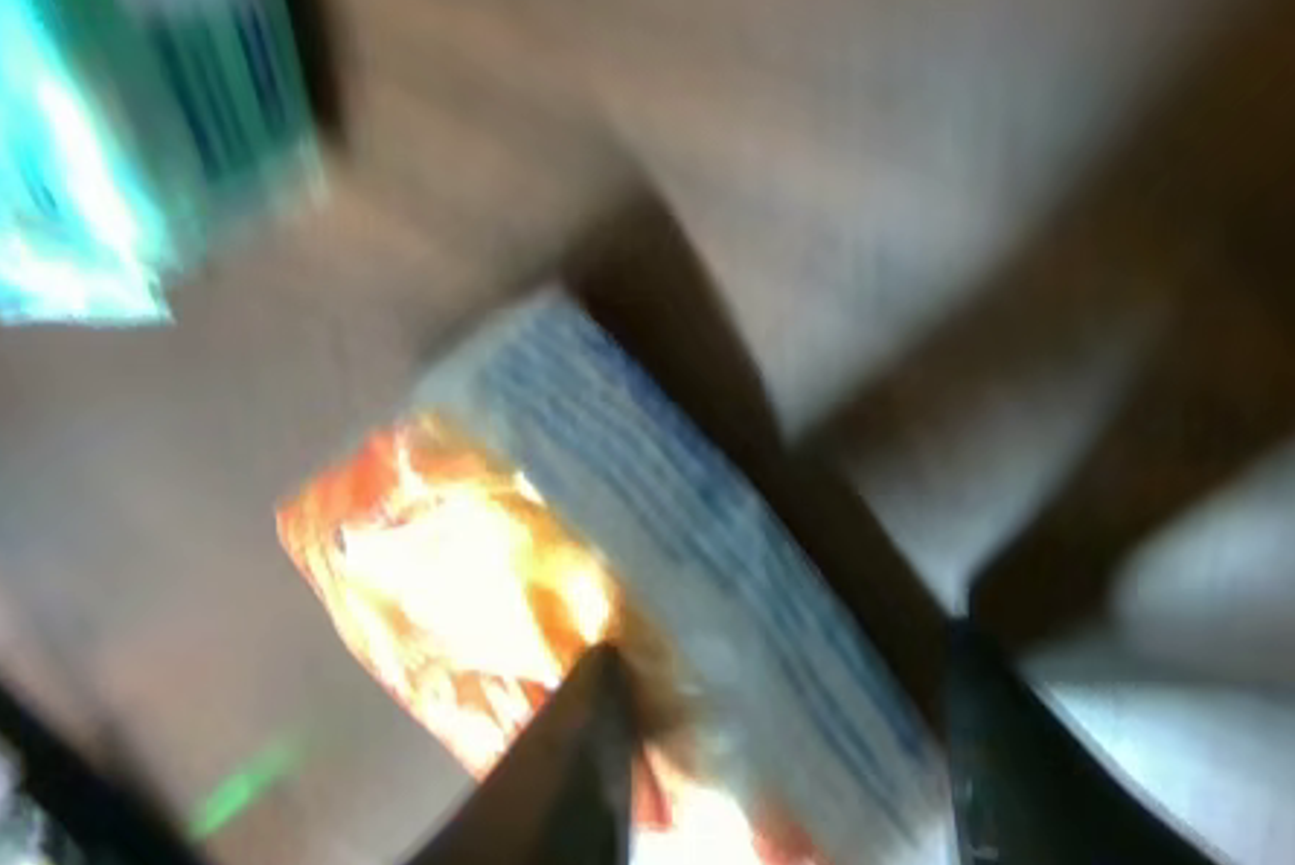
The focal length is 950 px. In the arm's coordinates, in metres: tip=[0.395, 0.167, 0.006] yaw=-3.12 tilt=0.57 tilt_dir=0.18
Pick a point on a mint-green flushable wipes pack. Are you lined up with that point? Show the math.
Mint-green flushable wipes pack: pixel (77, 123)
Spot straight below the gripper: (755, 710)
Error right in the picture ≈ -0.072 m
Error up in the picture ≈ 0.052 m
Picture right, in the arm's axes = (cos(yaw), sin(yaw)) = (cos(-3.12), sin(-3.12)) = (-1.000, -0.022)
Picture up, in the arm's axes = (-sin(yaw), cos(yaw)) = (0.022, -1.000)
Move = error right × picture right + error up × picture up = -0.072 × (-1.000, -0.022) + 0.052 × (0.022, -1.000) = (0.073, -0.050) m
Target = tip + move = (0.395, 0.167) + (0.073, -0.050) = (0.468, 0.117) m
Length of the move = √(0.073² + (-0.050)²) = 0.088 m
Lined up (within 0.02 m)? 0.088 ≥ 0.02, so no
